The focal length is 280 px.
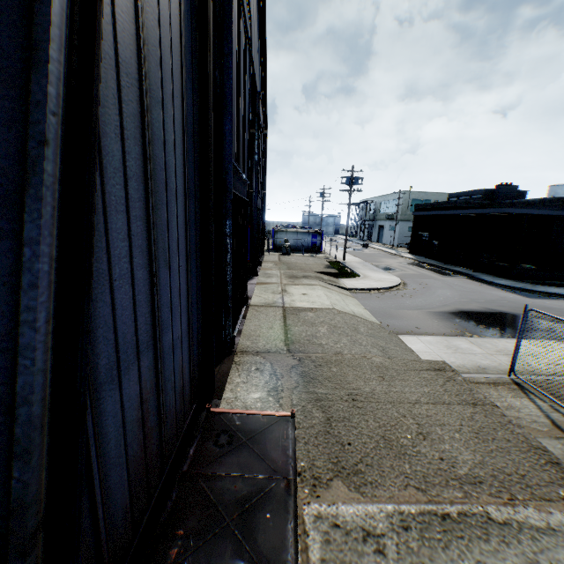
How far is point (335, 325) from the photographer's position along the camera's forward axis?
33.9 feet

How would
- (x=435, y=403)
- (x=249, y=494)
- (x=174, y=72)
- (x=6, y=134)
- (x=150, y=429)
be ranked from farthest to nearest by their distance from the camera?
1. (x=435, y=403)
2. (x=174, y=72)
3. (x=150, y=429)
4. (x=249, y=494)
5. (x=6, y=134)

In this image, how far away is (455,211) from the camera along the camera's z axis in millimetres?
29578

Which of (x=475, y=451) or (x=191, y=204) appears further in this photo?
(x=475, y=451)

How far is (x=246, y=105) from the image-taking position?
9906 millimetres

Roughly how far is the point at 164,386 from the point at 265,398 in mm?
2850

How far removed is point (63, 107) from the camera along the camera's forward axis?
1271 mm

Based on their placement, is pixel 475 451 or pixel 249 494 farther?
pixel 475 451

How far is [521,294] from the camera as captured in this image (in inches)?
778

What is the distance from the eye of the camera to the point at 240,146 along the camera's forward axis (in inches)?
344

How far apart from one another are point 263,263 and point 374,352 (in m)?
15.9

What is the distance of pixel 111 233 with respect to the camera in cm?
233

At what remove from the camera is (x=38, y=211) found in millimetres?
1179

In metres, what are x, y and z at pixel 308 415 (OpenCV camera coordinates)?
(0.53, 2.62, 5.53)

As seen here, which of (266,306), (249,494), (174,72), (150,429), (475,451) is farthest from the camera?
(266,306)

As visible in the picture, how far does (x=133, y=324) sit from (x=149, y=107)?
2225mm

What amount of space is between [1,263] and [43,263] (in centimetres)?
29

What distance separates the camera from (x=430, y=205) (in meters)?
36.8

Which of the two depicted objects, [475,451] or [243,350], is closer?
[475,451]

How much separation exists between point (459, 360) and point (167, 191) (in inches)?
388

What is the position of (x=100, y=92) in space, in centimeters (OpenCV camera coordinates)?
(-136, -143, 212)

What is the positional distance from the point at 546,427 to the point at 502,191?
34.2 meters

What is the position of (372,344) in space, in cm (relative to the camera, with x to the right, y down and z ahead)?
(296, 203, 923)
